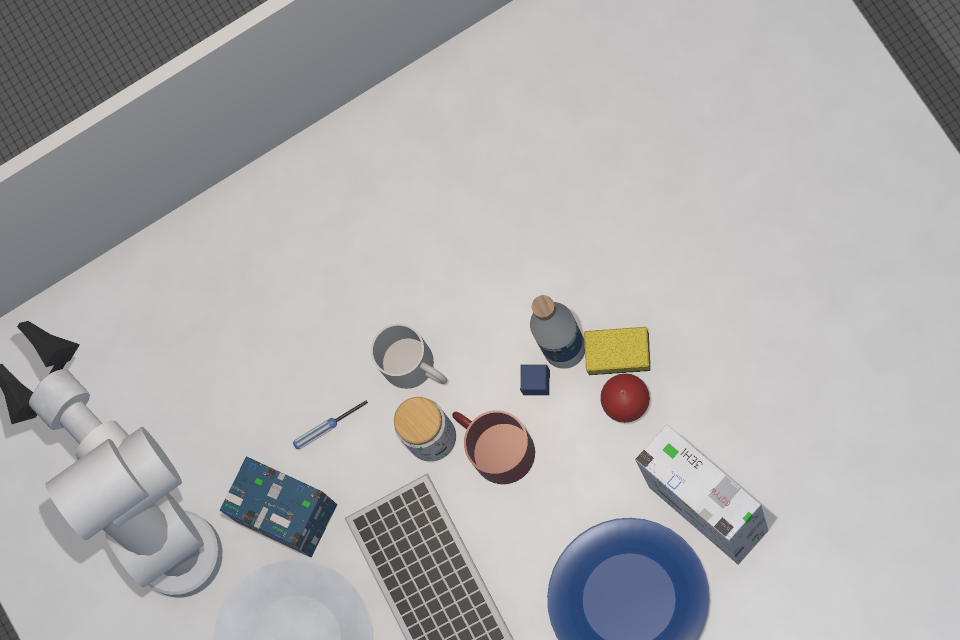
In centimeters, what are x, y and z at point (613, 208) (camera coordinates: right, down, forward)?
(18.8, -15.7, 370.1)

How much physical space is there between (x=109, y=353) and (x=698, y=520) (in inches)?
35.46

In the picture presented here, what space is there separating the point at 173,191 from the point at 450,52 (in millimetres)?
446

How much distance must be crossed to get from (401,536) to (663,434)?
1.409ft

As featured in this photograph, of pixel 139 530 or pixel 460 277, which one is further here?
pixel 460 277

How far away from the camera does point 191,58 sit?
3.43 meters

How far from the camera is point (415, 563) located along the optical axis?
11.818 feet

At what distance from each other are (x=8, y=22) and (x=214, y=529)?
1.43 meters

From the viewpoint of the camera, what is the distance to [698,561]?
3543 millimetres

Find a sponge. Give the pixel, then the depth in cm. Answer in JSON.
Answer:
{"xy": [617, 351], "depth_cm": 361.8}

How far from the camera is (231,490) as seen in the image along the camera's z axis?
11.751 feet

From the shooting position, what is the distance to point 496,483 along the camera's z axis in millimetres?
3628

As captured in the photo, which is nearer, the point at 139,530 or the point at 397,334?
the point at 139,530

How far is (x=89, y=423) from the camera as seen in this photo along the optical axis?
341.3cm

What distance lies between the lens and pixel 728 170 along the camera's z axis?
3.69 metres

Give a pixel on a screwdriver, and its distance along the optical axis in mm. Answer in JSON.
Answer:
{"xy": [322, 428], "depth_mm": 3672}

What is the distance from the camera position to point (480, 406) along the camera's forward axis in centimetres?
366.0

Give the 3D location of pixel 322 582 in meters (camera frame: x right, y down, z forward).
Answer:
(-0.216, 0.361, 3.618)
